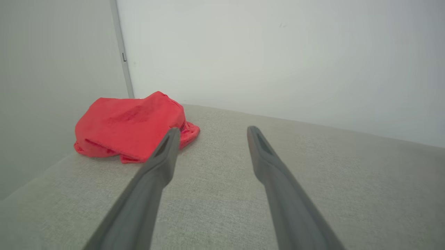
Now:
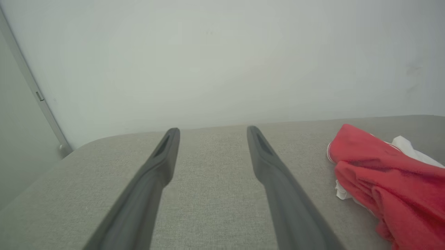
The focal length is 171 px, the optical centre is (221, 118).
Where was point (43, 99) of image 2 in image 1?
[126, 60]
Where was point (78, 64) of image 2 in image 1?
[162, 35]
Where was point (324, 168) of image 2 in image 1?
[382, 176]
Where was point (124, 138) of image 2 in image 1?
[191, 106]
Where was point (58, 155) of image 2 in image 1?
hidden
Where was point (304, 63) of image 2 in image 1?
[376, 75]
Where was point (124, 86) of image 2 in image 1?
[195, 63]
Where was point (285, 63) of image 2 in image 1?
[356, 70]
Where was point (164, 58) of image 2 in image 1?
[237, 44]
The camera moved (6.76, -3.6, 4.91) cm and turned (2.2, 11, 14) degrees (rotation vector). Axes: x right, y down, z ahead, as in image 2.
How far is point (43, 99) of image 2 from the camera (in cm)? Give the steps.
Same point in image 1: (126, 60)
Lens distortion: too large to triangulate
Estimated depth ≈ 61.6 cm
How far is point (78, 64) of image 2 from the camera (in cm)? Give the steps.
Same point in image 1: (162, 35)
Lens distortion: too large to triangulate
Estimated depth ≈ 57.1 cm
